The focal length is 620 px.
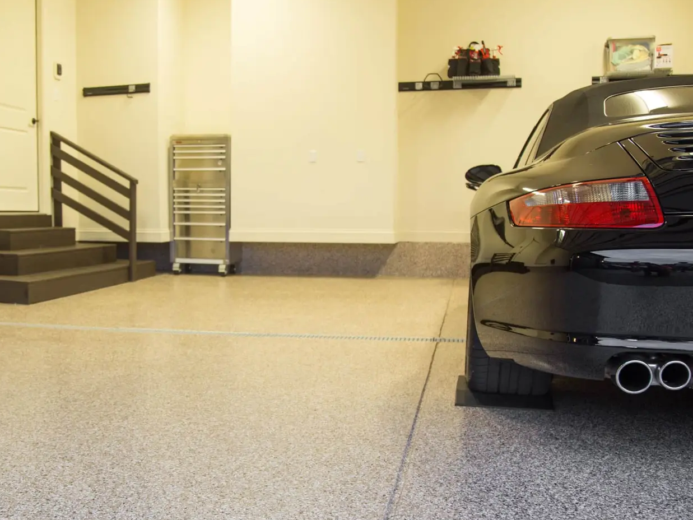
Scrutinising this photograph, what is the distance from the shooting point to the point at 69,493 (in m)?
1.30

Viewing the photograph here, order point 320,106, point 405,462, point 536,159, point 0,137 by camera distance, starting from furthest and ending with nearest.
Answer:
1. point 320,106
2. point 0,137
3. point 536,159
4. point 405,462

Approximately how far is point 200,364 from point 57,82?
15.9ft

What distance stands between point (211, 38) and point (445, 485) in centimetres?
658

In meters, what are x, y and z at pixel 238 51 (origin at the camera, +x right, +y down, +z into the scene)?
(-1.12, -2.16, 6.43)

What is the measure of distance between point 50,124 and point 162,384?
4801mm

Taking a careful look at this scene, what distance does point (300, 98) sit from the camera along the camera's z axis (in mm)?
6373

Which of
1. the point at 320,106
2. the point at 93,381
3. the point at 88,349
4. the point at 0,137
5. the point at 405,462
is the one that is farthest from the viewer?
the point at 320,106

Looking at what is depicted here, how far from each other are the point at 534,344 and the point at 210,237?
18.1 feet

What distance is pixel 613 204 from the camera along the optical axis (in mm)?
1404

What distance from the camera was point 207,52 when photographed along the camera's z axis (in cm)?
702

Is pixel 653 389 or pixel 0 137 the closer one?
pixel 653 389

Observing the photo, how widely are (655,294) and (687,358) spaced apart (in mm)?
152

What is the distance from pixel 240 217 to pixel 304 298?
2.01 m

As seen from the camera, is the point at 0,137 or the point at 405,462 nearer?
the point at 405,462

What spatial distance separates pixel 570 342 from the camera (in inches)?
57.3

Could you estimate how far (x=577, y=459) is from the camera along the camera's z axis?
1.63 meters

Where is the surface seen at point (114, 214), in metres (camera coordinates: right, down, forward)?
(-2.46, -0.48, 6.42)

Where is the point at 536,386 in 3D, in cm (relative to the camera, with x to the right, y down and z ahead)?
(62, 42, 214)

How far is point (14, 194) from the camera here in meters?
5.51

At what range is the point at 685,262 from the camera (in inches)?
53.7

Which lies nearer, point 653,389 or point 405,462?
point 405,462

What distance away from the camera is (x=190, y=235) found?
6817 millimetres
